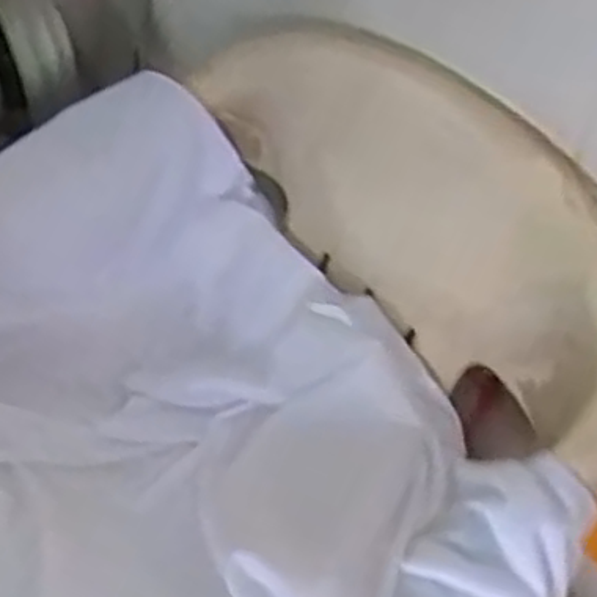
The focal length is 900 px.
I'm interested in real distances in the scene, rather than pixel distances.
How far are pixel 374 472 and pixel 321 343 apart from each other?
14.5cm

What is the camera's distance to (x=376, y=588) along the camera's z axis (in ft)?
1.96

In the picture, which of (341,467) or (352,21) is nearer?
(341,467)

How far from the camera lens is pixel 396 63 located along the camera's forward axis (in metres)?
0.79

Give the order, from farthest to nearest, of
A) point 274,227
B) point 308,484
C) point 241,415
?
1. point 274,227
2. point 241,415
3. point 308,484

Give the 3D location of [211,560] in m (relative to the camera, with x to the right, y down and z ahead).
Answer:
(-0.064, 0.193, 0.648)

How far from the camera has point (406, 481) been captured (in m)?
0.68

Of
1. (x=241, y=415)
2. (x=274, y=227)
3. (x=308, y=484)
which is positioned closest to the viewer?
(x=308, y=484)

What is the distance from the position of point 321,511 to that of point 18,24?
0.64 metres

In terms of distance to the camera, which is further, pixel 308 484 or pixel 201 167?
pixel 201 167

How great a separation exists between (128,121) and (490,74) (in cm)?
34.1

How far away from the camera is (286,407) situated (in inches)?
30.95

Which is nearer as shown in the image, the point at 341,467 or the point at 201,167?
the point at 341,467

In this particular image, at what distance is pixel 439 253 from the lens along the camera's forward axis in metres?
0.78

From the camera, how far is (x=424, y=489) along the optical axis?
2.225 feet

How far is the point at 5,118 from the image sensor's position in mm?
994

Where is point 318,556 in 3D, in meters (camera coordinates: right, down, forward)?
(0.013, 0.180, 0.621)

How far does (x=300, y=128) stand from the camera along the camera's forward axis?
85.3 centimetres

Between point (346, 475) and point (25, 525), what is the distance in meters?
0.27

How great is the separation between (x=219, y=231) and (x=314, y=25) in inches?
8.29

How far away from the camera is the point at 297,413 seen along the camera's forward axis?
0.77 m

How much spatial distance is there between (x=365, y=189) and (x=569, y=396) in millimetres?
254

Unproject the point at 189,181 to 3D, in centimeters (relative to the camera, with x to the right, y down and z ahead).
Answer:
(-11.1, -11.6, 90.8)
